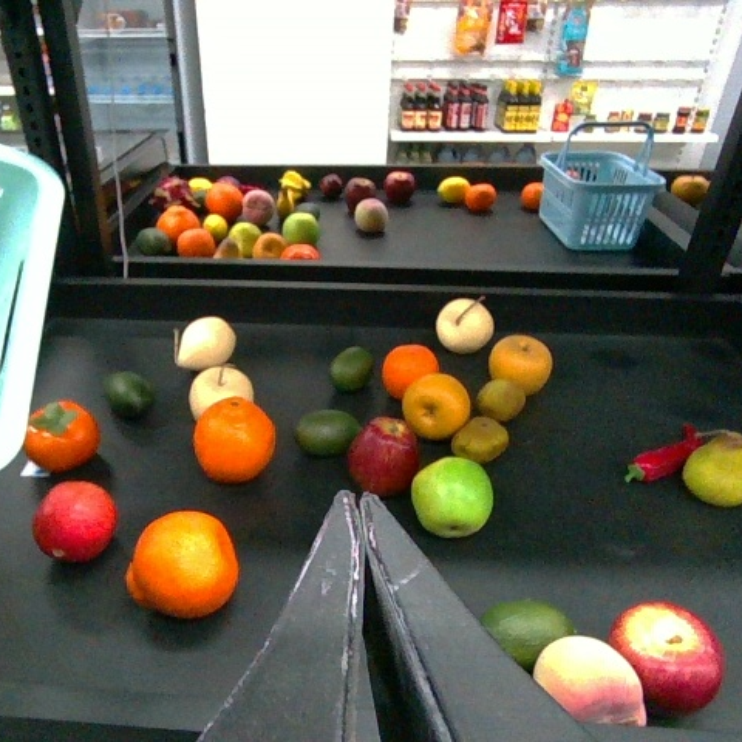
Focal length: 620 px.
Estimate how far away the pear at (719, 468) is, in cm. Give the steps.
Physical size ≈ 7.3 cm
Edges: (706, 442), (737, 504)
Apparent size = √((737 - 706)² + (504 - 442)²) = 69 px
Depth = focal length · physical size / apparent size = 620 · 7.3 / 69 = 65.6 cm
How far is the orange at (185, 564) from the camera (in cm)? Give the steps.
Physical size ≈ 9.3 cm
Edges: (169, 613), (203, 512)
Apparent size = √((203 - 169)² + (613 - 512)²) = 107 px
Depth = focal length · physical size / apparent size = 620 · 9.3 / 107 = 53.9 cm
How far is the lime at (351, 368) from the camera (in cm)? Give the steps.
Physical size ≈ 6.4 cm
Edges: (351, 347), (351, 390)
Apparent size = 390 - 347 = 43 px
Depth = focal length · physical size / apparent size = 620 · 6.4 / 43 = 92.3 cm
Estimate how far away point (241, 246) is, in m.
1.38
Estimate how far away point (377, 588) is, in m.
0.08
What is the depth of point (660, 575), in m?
0.61
